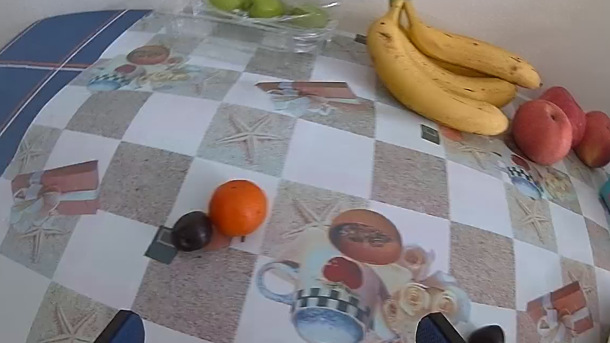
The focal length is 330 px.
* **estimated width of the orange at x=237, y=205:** 3.6 centimeters.
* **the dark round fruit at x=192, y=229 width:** 2.6 centimeters.
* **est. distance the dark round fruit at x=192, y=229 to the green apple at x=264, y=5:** 28.5 centimeters.
